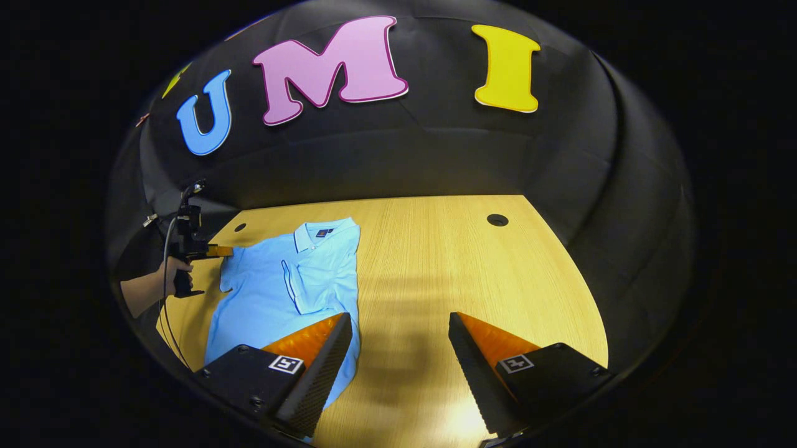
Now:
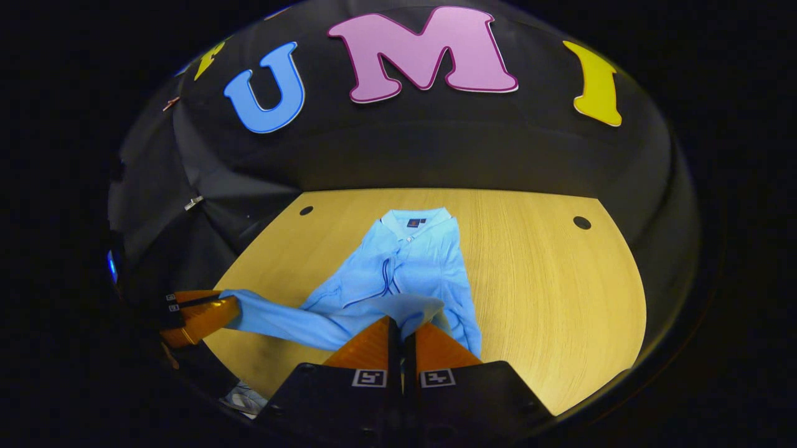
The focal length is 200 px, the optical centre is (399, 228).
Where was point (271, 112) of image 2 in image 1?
[207, 136]
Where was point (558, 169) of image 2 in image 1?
[468, 167]
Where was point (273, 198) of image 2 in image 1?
[215, 217]
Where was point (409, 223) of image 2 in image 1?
[318, 234]
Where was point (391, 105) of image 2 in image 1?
[297, 124]
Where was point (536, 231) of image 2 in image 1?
[440, 231]
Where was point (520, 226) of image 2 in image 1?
[422, 228]
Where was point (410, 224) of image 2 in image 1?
[318, 234]
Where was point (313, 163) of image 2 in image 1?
[243, 182]
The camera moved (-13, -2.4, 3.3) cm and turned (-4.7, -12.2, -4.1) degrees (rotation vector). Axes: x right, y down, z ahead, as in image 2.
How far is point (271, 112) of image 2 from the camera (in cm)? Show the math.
In image 1: (207, 136)
Lens distortion: too large to triangulate
Depth by eye: about 38.7 cm
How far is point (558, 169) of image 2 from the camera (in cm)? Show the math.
In image 1: (468, 167)
Lens distortion: too large to triangulate
Depth by eye: about 39.4 cm
